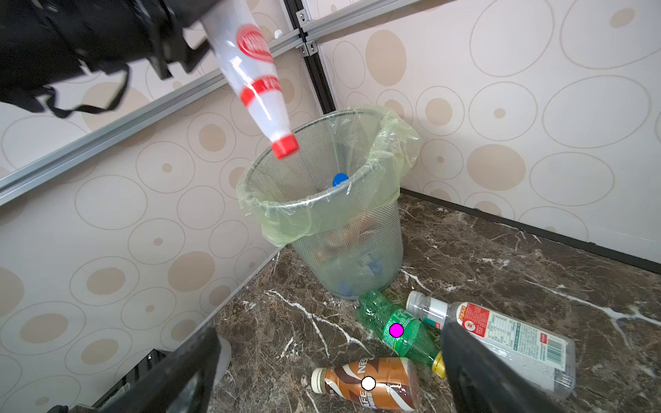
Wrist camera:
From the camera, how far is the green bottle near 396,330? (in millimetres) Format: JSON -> {"result_mm": 359}
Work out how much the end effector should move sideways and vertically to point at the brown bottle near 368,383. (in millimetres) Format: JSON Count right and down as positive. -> {"right_mm": 54, "down_mm": 268}
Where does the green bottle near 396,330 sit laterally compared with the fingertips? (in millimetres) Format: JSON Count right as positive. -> {"right_mm": 104}
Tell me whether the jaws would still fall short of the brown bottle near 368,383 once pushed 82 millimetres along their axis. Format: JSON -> {"result": true}
